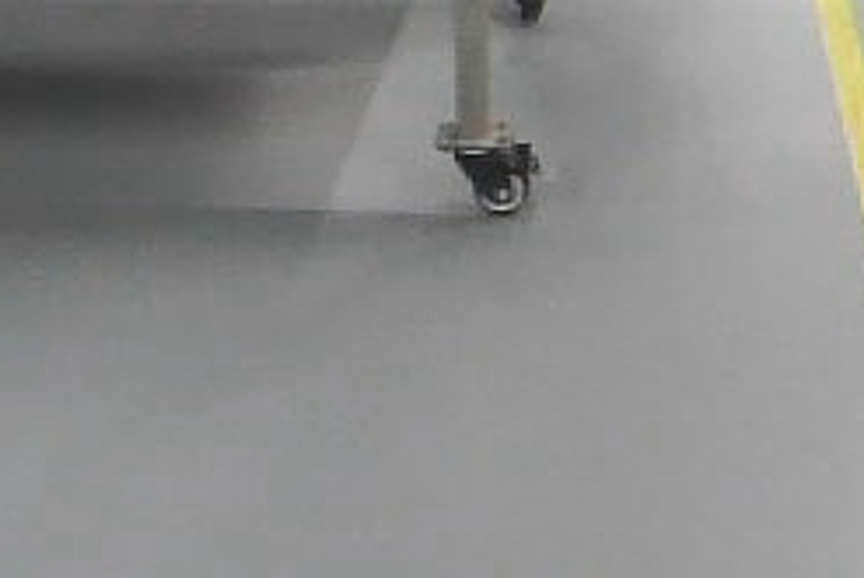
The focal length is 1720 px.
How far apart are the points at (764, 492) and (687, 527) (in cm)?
9.8
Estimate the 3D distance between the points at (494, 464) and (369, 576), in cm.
21.4
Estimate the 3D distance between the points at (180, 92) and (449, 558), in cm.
127.4
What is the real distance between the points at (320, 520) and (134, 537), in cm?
17.0
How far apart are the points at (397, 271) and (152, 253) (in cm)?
30.6
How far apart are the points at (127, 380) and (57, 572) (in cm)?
32.9
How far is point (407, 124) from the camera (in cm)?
244.4
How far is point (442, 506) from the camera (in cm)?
161.4
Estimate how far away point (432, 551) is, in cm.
156.3
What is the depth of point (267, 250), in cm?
209.3
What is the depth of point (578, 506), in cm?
163.6
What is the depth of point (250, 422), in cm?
175.9
